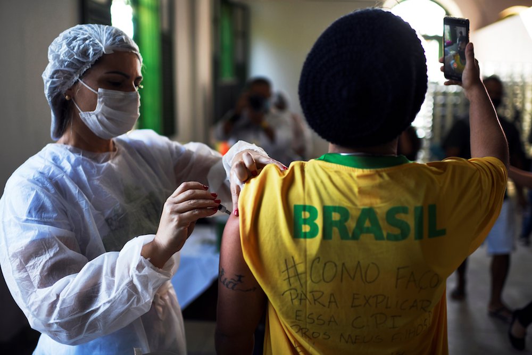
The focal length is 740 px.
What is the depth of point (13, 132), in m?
2.428
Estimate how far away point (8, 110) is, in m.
2.386
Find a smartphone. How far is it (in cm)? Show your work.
Pixel: (455, 46)
Endpoints: (453, 80), (456, 17)
Size in the image = √((456 − 453)² + (80 − 17)²) = 63 px
True size ≈ 14.9 cm
Depth = focal length × true size / size in the image = 740 × 14.9 / 63 = 175.0 cm
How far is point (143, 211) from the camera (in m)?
1.991
